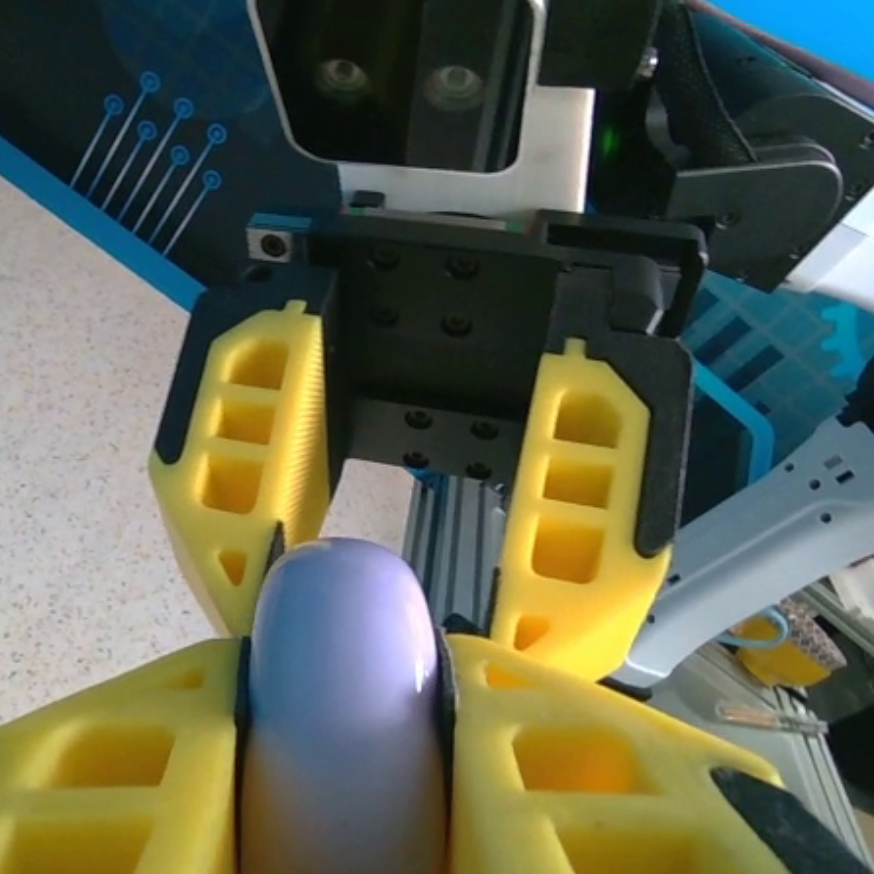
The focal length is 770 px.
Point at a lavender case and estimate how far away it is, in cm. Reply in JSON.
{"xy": [345, 737], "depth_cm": 6.8}
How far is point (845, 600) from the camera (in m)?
1.194
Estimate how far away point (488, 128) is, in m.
0.131
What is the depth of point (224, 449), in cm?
13.7
